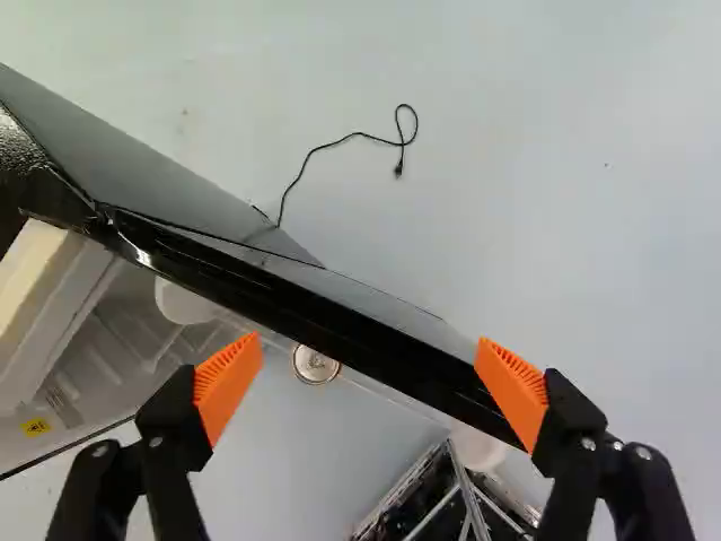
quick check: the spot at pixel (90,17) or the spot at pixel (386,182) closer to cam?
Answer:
spot at pixel (386,182)
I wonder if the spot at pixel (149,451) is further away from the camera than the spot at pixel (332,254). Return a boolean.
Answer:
false
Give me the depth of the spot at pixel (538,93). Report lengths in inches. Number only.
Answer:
39
